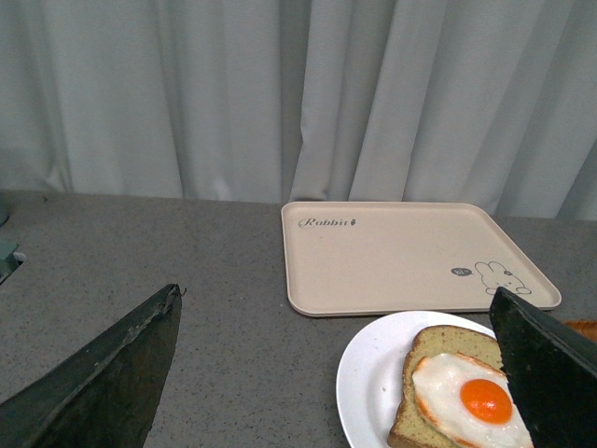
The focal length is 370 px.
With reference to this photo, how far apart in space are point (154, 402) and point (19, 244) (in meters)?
0.59

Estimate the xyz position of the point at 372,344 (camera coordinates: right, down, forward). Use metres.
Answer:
(0.080, 0.123, 0.398)

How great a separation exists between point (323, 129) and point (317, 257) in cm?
20.5

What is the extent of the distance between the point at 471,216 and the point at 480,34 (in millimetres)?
314

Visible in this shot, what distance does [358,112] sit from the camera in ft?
1.98

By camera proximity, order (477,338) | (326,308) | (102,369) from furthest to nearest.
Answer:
(326,308)
(477,338)
(102,369)

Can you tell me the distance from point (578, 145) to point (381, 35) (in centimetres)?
40.2

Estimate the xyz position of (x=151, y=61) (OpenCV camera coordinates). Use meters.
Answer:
(-0.219, -0.251, 0.551)

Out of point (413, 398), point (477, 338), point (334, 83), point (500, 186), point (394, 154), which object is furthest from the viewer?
point (500, 186)

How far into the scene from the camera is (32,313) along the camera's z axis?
1.428 ft

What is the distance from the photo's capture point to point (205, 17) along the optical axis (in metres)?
0.52

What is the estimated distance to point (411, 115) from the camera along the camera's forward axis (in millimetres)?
590

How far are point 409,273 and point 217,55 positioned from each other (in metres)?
0.43

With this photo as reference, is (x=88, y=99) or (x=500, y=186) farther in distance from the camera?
(x=500, y=186)

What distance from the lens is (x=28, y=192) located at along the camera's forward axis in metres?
0.66

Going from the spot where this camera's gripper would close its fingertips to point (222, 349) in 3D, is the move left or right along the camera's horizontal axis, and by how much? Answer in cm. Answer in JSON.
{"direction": "left", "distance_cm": 9.3}

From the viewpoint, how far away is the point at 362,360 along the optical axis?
380mm

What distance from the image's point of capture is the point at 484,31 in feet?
1.75

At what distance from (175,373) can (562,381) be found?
0.38m

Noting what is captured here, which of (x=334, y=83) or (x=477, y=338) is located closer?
(x=477, y=338)

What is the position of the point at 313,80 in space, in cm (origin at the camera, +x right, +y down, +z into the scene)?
(2.3, -21.9, 54.9)

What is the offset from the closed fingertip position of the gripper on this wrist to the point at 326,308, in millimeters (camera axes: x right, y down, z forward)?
(26, 79, 371)

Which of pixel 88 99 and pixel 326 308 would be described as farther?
pixel 88 99

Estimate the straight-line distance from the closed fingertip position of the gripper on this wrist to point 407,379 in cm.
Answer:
29.5

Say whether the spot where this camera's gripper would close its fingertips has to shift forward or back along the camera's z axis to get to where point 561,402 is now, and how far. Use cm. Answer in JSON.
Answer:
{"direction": "back", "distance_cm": 2.8}

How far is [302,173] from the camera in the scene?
644 mm

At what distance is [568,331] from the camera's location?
7.8 cm
